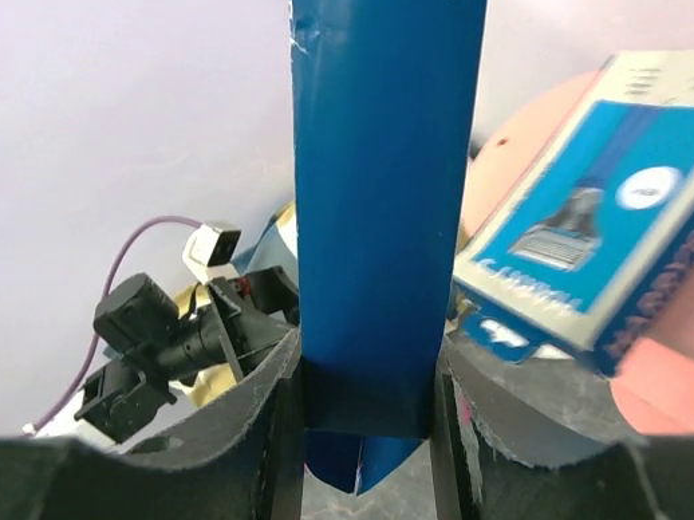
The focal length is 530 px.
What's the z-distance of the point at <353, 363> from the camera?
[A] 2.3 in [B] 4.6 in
[B] 4.6 in
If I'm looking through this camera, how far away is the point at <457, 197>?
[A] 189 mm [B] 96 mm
[B] 96 mm
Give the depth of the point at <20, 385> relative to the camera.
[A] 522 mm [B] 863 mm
[B] 863 mm
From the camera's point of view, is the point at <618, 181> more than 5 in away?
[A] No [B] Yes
[B] Yes
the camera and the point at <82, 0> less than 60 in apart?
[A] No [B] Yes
[B] Yes
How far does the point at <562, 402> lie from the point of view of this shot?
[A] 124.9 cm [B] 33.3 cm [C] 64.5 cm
[C] 64.5 cm
